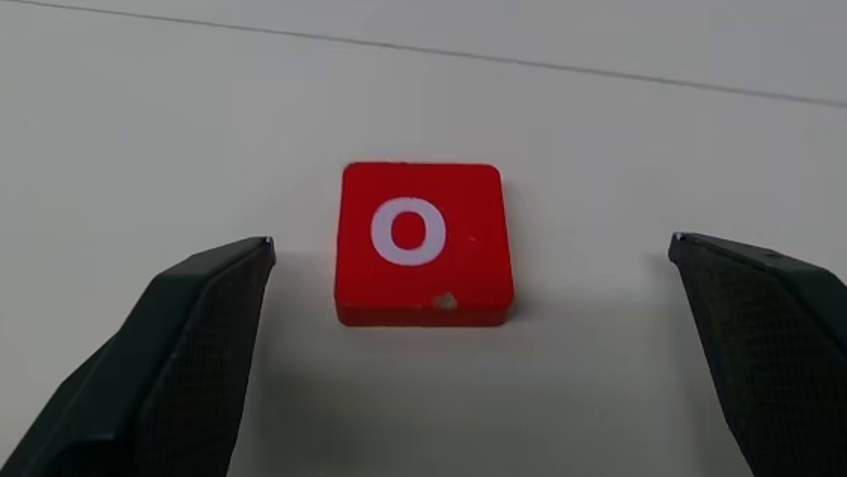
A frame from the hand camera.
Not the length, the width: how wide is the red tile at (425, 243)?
I'd estimate 3cm.
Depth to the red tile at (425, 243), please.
Around 11cm.
